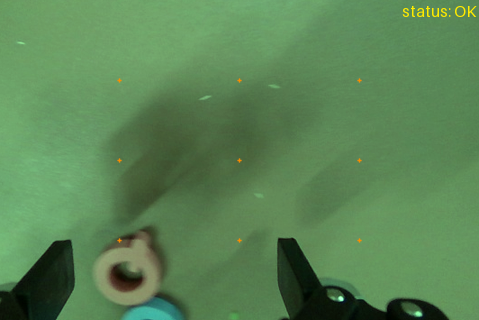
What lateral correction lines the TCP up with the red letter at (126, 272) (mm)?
left by 27 millimetres
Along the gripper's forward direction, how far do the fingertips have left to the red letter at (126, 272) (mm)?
16 millimetres
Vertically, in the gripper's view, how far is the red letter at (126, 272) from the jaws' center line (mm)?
down by 23 millimetres
